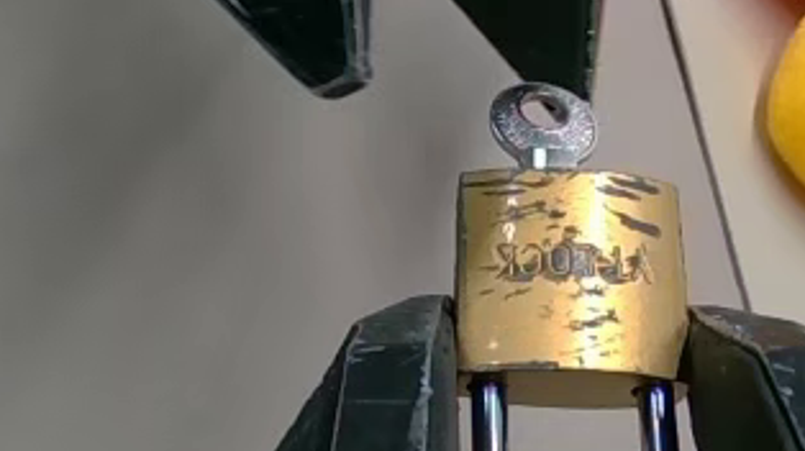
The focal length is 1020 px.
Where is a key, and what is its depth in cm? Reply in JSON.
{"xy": [544, 126], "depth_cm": 12.5}
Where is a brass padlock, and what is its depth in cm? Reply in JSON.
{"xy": [570, 306], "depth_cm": 10.5}
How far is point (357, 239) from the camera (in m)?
0.21
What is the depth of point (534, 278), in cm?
10.6
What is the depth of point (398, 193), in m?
0.22
